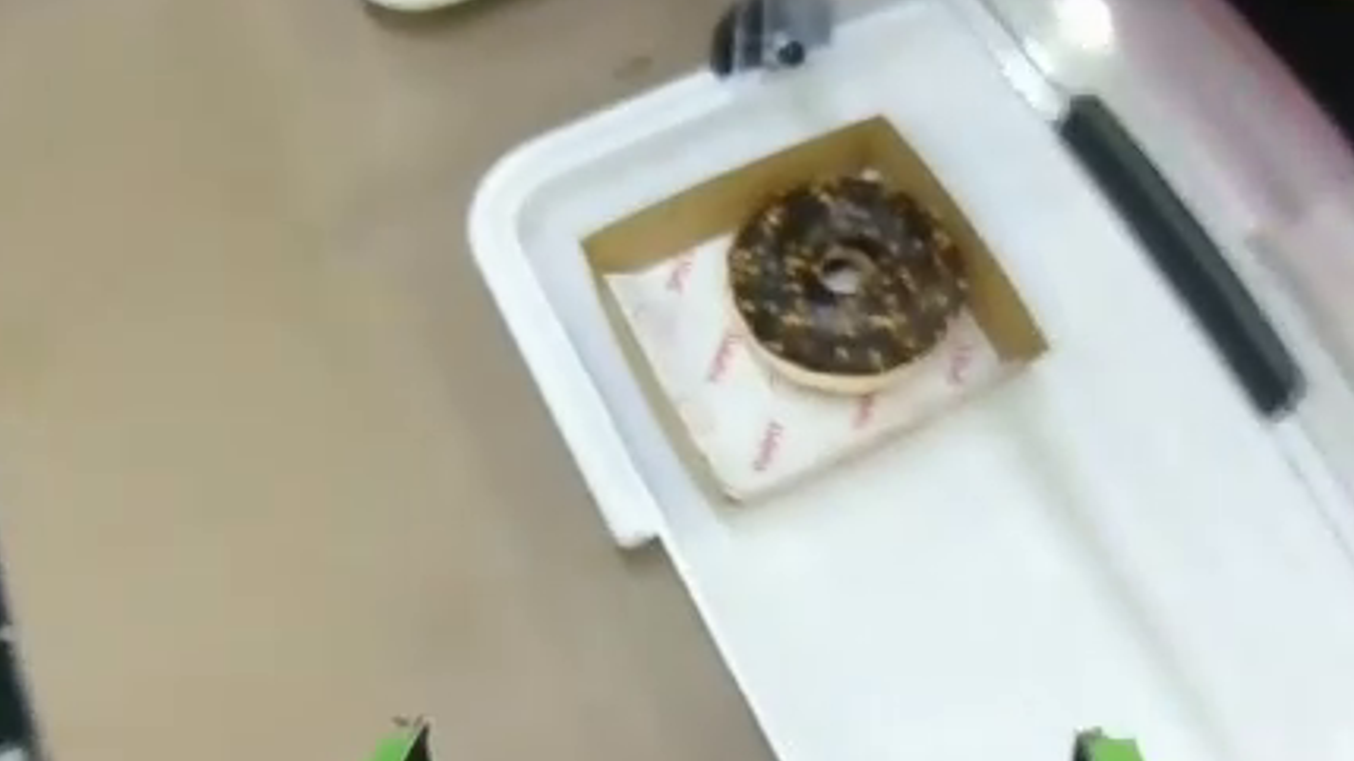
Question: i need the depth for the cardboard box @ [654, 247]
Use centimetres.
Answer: 46.5 centimetres

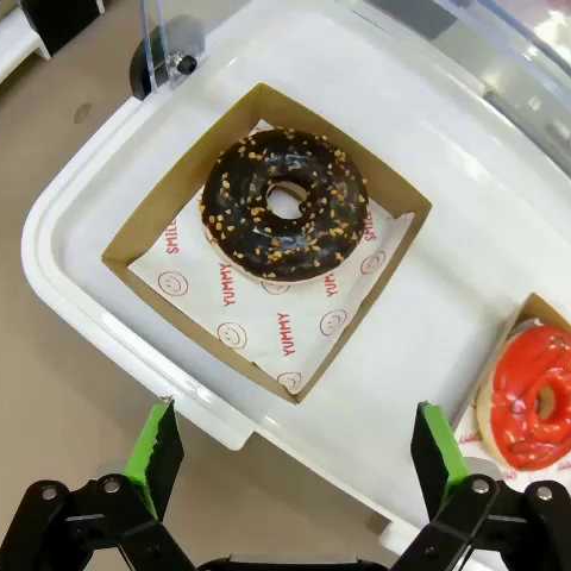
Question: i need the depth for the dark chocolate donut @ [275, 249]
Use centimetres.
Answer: 21.9 centimetres

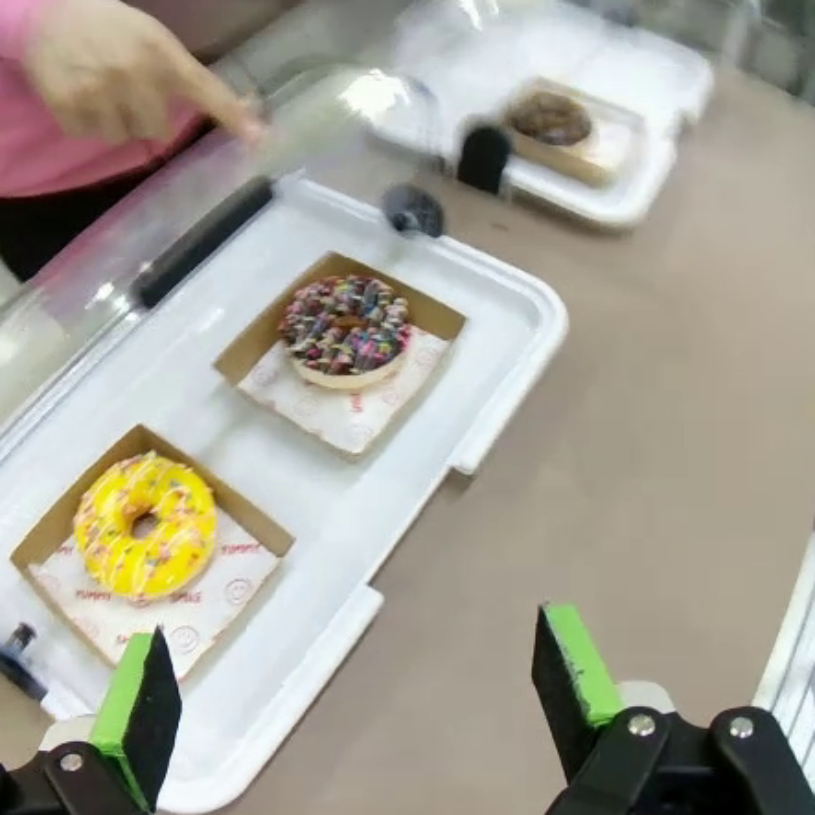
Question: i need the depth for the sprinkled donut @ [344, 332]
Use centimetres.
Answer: 46.6 centimetres

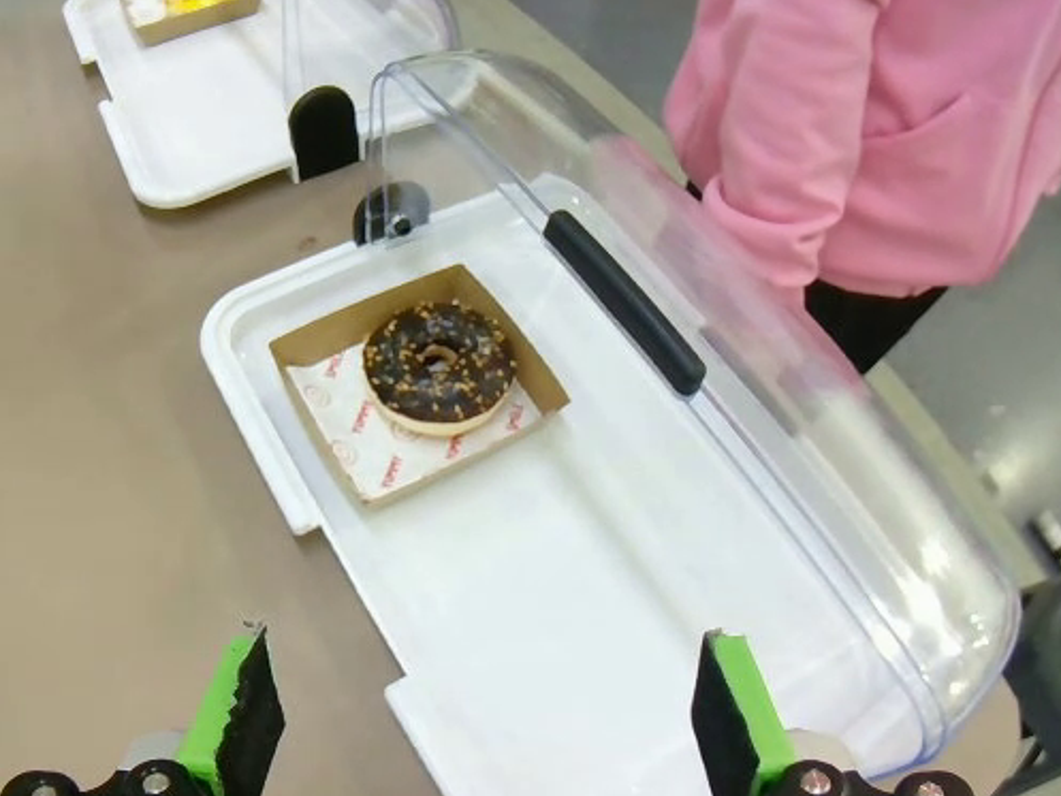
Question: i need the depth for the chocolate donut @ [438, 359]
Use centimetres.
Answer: 47.7 centimetres

